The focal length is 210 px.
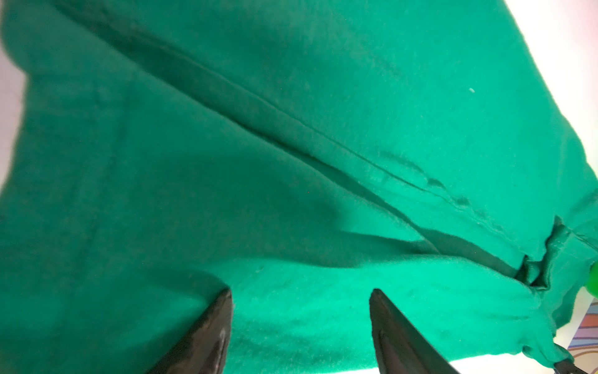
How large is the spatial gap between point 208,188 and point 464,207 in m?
0.168

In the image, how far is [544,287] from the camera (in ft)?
0.753

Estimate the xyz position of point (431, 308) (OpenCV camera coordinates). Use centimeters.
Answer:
(10.5, 9.3, 16.8)

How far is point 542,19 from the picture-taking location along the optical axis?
138 millimetres

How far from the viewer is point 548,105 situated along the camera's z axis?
0.156 metres

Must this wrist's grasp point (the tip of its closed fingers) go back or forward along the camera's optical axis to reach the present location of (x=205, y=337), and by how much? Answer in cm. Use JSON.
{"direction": "back", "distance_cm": 2.4}

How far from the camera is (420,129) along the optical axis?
11.7 cm

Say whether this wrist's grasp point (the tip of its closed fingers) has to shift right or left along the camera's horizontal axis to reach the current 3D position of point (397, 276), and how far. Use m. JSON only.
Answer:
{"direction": "right", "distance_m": 0.065}

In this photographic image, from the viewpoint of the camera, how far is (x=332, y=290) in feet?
0.384

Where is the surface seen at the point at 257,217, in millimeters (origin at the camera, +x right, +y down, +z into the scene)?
(-18, 14, 92)

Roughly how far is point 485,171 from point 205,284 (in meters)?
0.192

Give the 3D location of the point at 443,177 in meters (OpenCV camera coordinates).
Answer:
(0.093, -0.004, 0.135)

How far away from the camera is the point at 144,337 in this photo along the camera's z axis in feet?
0.277

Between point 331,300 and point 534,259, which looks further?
point 534,259

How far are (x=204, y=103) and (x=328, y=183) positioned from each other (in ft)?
0.199

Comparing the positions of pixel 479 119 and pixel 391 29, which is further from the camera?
pixel 479 119

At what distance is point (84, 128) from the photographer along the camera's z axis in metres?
0.065

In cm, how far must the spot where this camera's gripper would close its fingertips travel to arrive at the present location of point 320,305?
3.0

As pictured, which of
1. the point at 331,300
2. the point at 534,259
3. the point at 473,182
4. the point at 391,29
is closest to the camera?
the point at 391,29

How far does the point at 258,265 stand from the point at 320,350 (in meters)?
0.078

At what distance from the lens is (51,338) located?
7.4 centimetres

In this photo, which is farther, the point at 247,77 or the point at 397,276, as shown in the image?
the point at 397,276

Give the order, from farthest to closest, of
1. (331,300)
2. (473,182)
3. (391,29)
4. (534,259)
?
1. (534,259)
2. (473,182)
3. (331,300)
4. (391,29)

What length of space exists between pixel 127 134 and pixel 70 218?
1.22 inches

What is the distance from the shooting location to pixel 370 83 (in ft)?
0.321

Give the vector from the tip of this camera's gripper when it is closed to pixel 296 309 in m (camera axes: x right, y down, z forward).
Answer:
(-0.001, 0.012, 0.018)

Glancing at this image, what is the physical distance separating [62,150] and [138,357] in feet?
0.259
